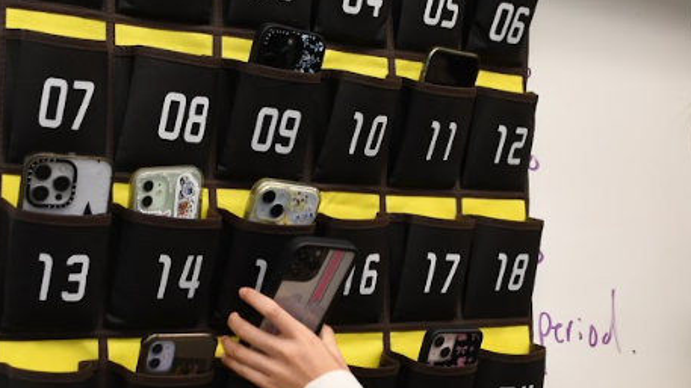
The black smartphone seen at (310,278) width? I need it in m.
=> 0.08 metres
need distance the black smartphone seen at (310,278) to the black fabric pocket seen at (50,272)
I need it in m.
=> 0.29 metres
